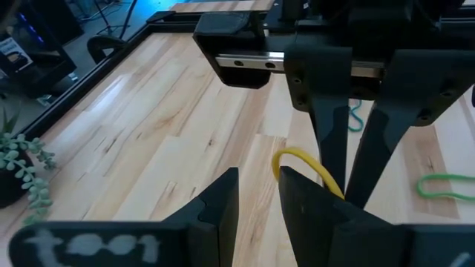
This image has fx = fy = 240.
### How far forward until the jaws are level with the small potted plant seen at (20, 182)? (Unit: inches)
6.6 inches

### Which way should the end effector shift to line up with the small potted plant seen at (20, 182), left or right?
left

